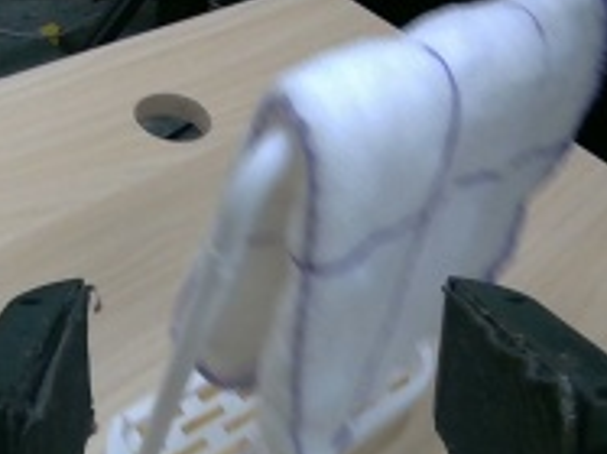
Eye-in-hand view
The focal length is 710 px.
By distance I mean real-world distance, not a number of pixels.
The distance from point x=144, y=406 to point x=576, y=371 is 0.234 meters.
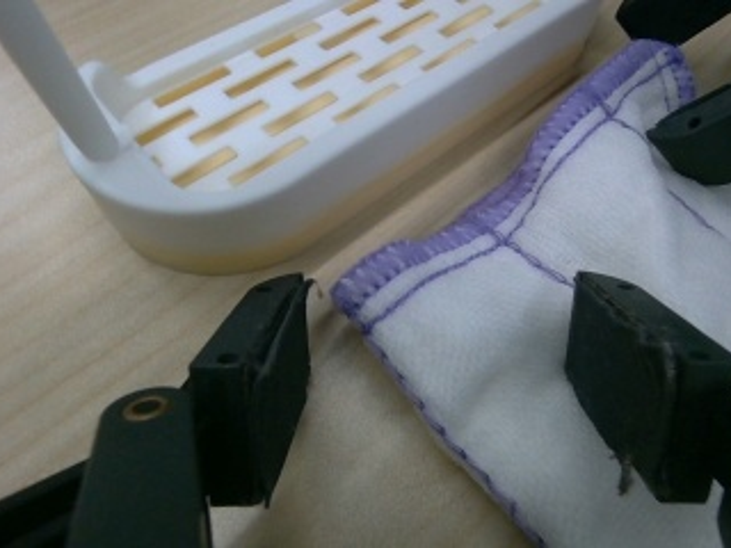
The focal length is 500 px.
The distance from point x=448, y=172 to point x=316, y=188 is 0.044 meters.
